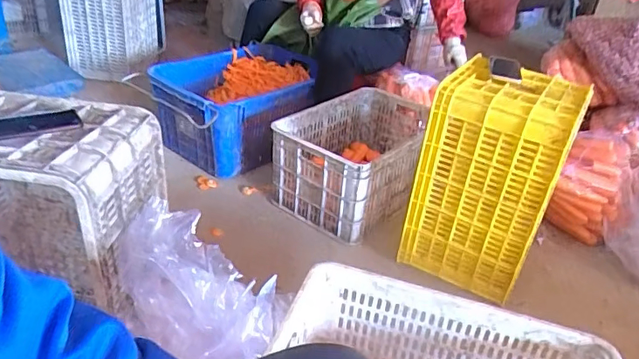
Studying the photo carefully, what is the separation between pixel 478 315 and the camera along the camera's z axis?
0.863m

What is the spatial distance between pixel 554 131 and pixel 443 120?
0.229m

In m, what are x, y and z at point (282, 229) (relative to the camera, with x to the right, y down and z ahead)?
(-0.113, 0.153, 1.515)

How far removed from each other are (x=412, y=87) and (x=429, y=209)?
0.594m

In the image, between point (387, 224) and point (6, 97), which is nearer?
point (6, 97)

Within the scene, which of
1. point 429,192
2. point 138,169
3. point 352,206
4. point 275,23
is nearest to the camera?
point 138,169

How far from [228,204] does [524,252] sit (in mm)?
919

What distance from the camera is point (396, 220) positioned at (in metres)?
1.573

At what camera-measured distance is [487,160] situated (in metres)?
1.108

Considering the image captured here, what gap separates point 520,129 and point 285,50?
1.148 metres

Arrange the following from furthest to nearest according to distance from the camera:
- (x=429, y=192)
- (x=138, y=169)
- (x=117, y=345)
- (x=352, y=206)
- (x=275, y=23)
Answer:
(x=275, y=23) > (x=352, y=206) > (x=429, y=192) > (x=138, y=169) > (x=117, y=345)

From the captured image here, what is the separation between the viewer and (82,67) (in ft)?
7.363

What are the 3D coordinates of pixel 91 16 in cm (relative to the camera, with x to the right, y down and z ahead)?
(-99.1, -71.0, 215.2)

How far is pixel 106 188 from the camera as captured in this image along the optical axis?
776 millimetres

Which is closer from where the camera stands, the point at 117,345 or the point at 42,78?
the point at 117,345

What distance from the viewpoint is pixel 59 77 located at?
6.923 ft

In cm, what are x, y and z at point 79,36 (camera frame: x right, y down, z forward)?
(-106.2, -63.4, 218.9)

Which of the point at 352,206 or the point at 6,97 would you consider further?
the point at 352,206

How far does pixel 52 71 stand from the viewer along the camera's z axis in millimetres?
2123

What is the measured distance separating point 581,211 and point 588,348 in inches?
29.32

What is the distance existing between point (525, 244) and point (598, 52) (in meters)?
0.913

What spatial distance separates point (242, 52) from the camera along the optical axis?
1.980 meters

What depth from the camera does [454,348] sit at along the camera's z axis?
0.914m
